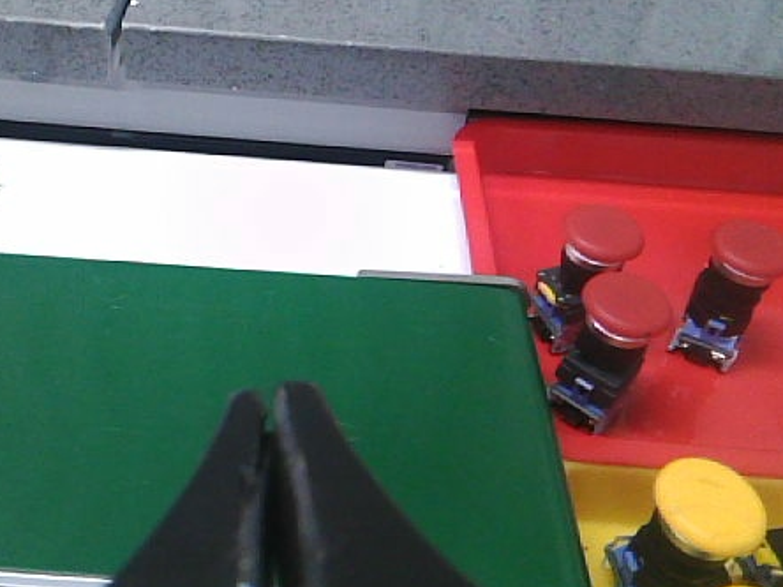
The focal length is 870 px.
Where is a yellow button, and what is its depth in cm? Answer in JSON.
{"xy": [715, 517], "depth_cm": 31.2}
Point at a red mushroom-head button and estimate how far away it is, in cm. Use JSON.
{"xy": [753, 252], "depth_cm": 41.5}
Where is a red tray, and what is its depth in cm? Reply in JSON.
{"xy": [760, 416], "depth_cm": 43.2}
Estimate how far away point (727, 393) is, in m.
0.443
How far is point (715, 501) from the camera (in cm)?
31.6
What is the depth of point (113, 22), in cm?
51.7
